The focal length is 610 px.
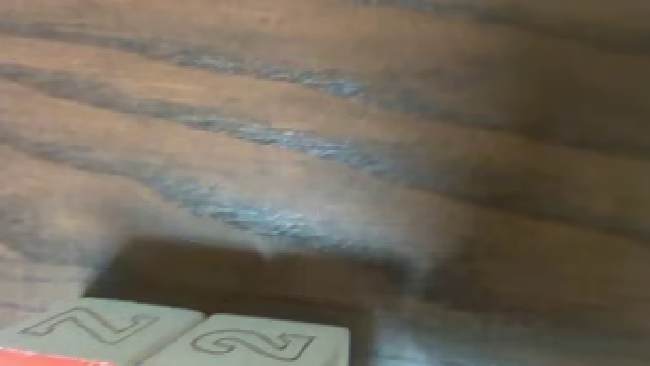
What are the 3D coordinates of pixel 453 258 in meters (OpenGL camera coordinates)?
(0.024, -0.014, -0.113)

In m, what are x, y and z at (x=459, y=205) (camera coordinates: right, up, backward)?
(0.025, -0.004, -0.112)

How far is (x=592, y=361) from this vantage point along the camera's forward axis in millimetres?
108

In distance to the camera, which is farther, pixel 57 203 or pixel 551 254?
pixel 57 203

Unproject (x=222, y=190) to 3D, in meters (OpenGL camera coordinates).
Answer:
(-0.020, -0.002, -0.123)

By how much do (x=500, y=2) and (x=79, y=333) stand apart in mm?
94

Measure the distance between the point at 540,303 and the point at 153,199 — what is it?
3.11 inches

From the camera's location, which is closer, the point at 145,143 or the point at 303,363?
the point at 303,363

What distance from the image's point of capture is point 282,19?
118mm

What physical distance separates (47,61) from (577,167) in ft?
0.351

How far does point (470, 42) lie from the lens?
109mm

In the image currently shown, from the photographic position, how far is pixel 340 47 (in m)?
0.115

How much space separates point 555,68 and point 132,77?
0.082 meters

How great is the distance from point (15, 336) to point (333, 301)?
56mm

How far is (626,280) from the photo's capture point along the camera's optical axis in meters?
0.105

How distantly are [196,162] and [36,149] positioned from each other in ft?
0.118

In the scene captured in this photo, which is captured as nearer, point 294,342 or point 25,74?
point 294,342

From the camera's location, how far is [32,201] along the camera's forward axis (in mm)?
134

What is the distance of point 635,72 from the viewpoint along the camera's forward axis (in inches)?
4.04

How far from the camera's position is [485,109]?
0.359ft

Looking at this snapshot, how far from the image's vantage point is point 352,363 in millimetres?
119
